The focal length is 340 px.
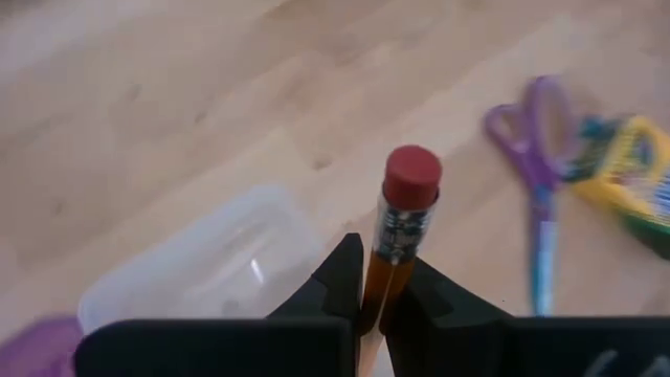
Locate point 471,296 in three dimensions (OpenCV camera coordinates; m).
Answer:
(0.026, 0.021, 0.066)

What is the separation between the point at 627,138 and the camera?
265mm

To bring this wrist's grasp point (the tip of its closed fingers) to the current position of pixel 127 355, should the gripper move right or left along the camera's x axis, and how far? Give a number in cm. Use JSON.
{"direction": "left", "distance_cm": 3.3}

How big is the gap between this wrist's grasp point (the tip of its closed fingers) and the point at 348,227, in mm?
139

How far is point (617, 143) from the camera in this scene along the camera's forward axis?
0.262 metres

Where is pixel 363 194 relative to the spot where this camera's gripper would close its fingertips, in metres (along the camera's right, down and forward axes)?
(0.009, -0.017, 0.146)

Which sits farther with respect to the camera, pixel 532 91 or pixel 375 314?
pixel 532 91

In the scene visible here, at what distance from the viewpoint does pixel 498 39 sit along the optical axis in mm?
307

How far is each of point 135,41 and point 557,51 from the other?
36.6 cm

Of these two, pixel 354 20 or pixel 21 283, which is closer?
pixel 21 283

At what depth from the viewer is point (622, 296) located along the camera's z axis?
0.862 feet

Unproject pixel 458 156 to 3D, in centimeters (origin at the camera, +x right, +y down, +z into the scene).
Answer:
(9.7, -2.8, 27.3)

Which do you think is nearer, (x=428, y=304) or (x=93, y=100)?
(x=428, y=304)

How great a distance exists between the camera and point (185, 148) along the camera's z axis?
0.809ft

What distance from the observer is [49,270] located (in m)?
0.216

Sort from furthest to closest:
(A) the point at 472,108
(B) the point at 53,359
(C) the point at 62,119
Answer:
(A) the point at 472,108 → (C) the point at 62,119 → (B) the point at 53,359

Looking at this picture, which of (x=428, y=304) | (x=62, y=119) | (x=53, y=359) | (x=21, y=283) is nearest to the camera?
(x=428, y=304)

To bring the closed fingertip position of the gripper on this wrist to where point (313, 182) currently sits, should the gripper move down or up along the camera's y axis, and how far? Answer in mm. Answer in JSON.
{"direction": "up", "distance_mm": 26}

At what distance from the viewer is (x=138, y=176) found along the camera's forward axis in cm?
23.8

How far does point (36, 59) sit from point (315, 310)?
311mm

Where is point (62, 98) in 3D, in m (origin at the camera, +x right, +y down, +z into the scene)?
(-0.200, -0.067, 0.243)

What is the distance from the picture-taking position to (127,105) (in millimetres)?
248

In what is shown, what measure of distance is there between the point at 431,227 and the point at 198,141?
0.608 ft

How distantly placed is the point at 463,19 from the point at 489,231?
19.4cm

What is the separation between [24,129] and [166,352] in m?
0.289

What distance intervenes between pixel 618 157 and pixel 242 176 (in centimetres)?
28.8

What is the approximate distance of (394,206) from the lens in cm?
5.6
